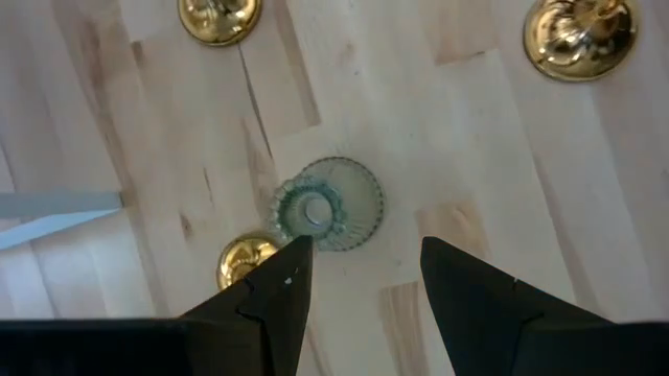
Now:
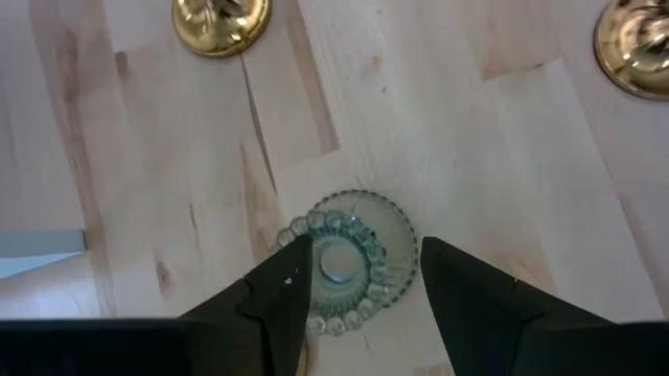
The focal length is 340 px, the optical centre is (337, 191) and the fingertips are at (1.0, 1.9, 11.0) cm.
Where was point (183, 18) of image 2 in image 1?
[188, 13]
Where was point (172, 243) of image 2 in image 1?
[192, 201]
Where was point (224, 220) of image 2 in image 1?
[231, 182]
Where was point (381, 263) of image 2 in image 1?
[351, 213]
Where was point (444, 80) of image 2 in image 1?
[405, 66]
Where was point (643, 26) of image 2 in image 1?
[555, 22]
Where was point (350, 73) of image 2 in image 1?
[329, 59]
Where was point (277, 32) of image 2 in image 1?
[267, 24]
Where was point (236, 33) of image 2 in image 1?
[237, 26]
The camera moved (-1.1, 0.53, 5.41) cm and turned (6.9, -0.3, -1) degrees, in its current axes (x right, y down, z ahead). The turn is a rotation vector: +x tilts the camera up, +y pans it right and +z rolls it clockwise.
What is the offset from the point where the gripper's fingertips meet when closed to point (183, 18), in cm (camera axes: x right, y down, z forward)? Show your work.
In image 1: (188, 13)
Lens distortion: small
With the camera's turn undone = (188, 13) rotated by (-6.9, 0.3, 1) degrees = (201, 60)
Disparity in y = 60 - 18 = 42 px
Pixels from centre = 60 - 191 = -131 px
Depth = (focal length * move down - pixels from centre * move ahead) / disparity = (340 * 0.53 - (-131) * 5.41) / 42 = (180.2 - (-708.71)) / 42 = 888.91 / 42 = 21.2 cm
Right of the camera = (x - centre x) * depth / focal length = (183 - 337) * 21.2 / 340 = -9.6 cm
Down from the camera = (y - centre y) * depth / focal length = (18 - 191) * 21.2 / 340 = -10.8 cm
From the fingertips = (right, down, depth) - fingertips = (-9.6, -10.8, 21.2) - (1.0, 1.9, 11.0) = (-10.6, -12.7, 10.2) cm
If I closed now, would that point be between the fingertips? no
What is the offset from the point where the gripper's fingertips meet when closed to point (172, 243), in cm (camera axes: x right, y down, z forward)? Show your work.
In image 1: (192, 201)
Lens distortion: small
With the camera's turn undone = (192, 201) rotated by (-6.9, 0.3, 1) degrees = (192, 240)
Disparity in x = 192 - 172 = 20 px
Pixels from centre = 192 - 337 = -145 px
Depth = (focal length * move right - pixels from centre * move ahead) / disparity = (340 * (-1.1) - (-145) * 5.41) / 20 = (-374 - (-784.45)) / 20 = 410.45 / 20 = 20.5 cm
Right of the camera = (x - centre x) * depth / focal length = (172 - 337) * 20.5 / 340 = -9.9 cm
Down from the camera = (y - centre y) * depth / focal length = (243 - 191) * 20.5 / 340 = 3.1 cm
From the fingertips = (right, down, depth) - fingertips = (-9.9, 3.1, 20.5) - (1.0, 1.9, 11.0) = (-10.9, 1.2, 9.5) cm
If I closed now, would that point be between the fingertips? no
